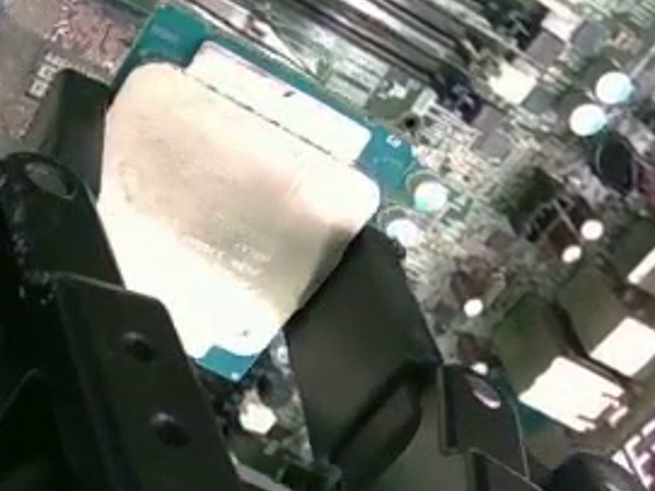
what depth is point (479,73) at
23.1 cm
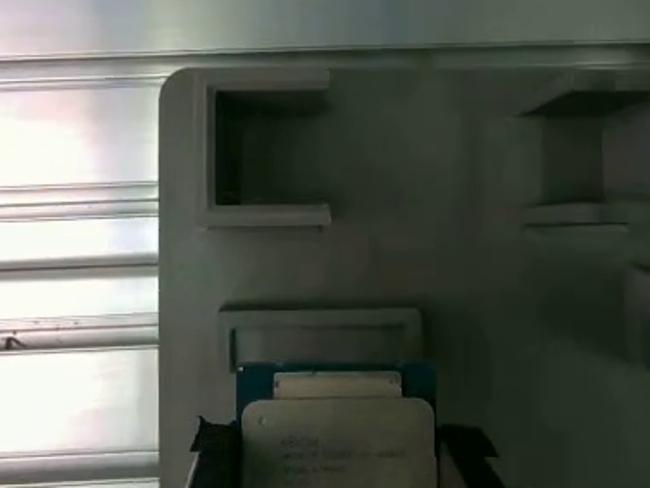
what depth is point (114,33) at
20.3 cm
